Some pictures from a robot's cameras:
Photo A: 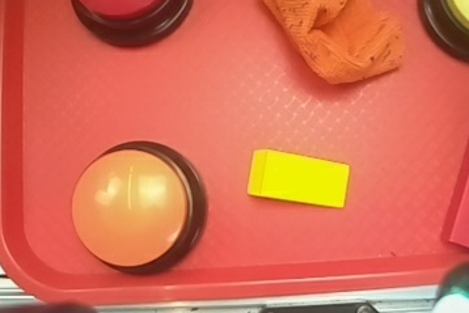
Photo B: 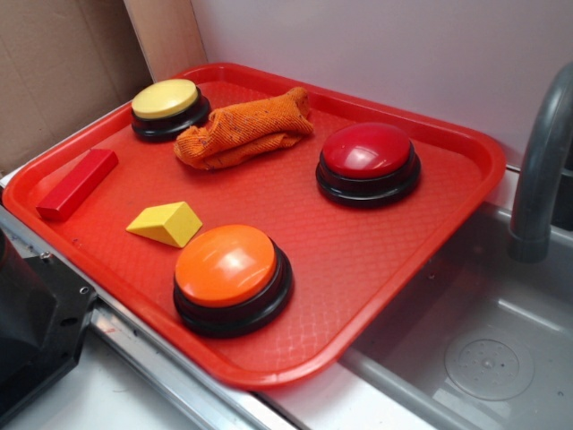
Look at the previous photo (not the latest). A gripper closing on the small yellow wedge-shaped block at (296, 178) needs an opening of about 3.1 centimetres.
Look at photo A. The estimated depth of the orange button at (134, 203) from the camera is 26.0 centimetres.
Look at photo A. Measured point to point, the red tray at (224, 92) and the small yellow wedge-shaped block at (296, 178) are 8.0 centimetres apart.
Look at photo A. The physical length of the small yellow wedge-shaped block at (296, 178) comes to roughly 6.6 centimetres.
